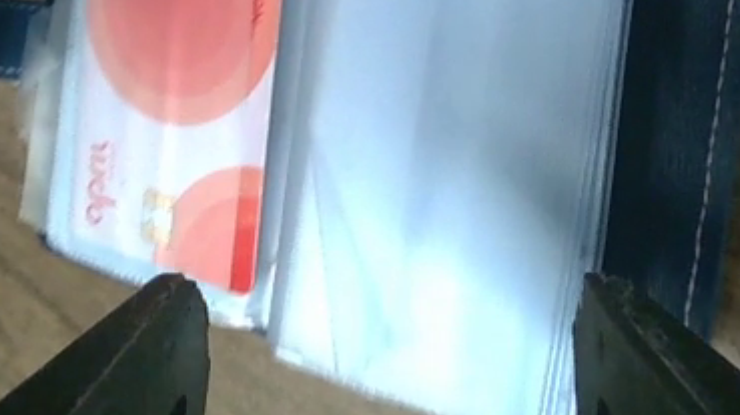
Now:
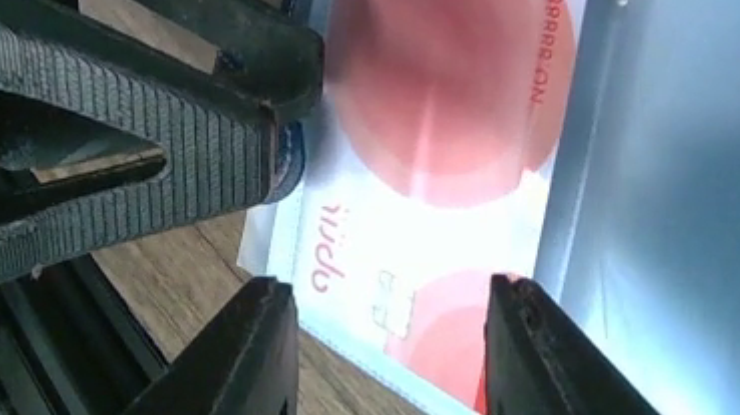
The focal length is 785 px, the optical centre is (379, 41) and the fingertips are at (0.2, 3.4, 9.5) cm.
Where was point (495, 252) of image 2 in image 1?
[235, 152]
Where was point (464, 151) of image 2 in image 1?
[205, 74]
